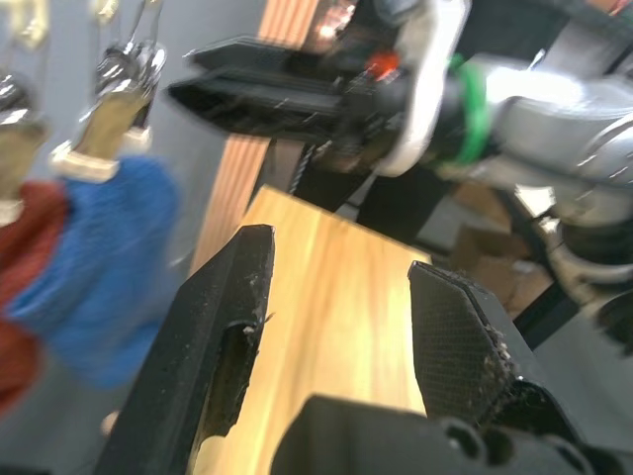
farther from camera (the spot at pixel [490, 95] vs the spot at pixel [335, 258]):
The spot at pixel [335, 258]
measured depth of the spot at pixel [303, 117]:
16.6 centimetres
the spot at pixel [335, 326] distance from viewpoint:
41.6 centimetres
the spot at pixel [611, 309] vs the spot at pixel [333, 278] farther:
The spot at pixel [333, 278]
camera-to-spot at pixel [445, 279] distance:
8.7 centimetres
estimated 3D distance, the spot at pixel [303, 117] to the spot at pixel [333, 278]:
32.0 centimetres
the spot at pixel [490, 95] / the spot at pixel [335, 258] distance:
32.1 centimetres
